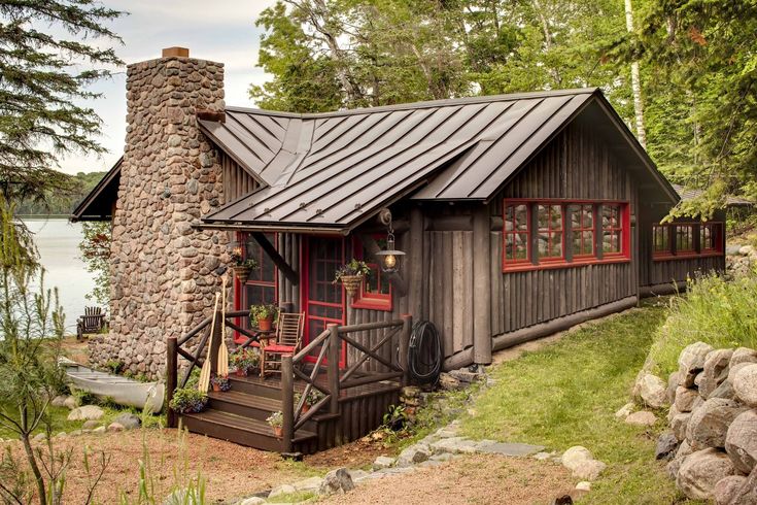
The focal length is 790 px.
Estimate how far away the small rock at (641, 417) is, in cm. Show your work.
Endpoints: (624, 419), (657, 419)
True size ~ 34.4 cm
Apparent size = 657 - 624 = 33 px
Distance = focal length * true size / apparent size = 790 * 34.4 / 33 = 823.5 cm
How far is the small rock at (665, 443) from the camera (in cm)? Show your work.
Endpoints: (666, 430), (666, 457)
True size ~ 23.6 cm
Apparent size = 457 - 430 = 27 px
Distance = focal length * true size / apparent size = 790 * 23.6 / 27 = 690.5 cm
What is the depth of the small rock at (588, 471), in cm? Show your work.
Endpoints: (572, 470), (604, 469)
True size ~ 29.6 cm
Apparent size = sqrt((604 - 572)**2 + (470 - 469)**2) = 32 px
Distance = focal length * true size / apparent size = 790 * 29.6 / 32 = 730.8 cm
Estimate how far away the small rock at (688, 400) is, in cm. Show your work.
Endpoints: (681, 385), (681, 412)
True size ~ 24.2 cm
Apparent size = 412 - 385 = 27 px
Distance = focal length * true size / apparent size = 790 * 24.2 / 27 = 708.1 cm
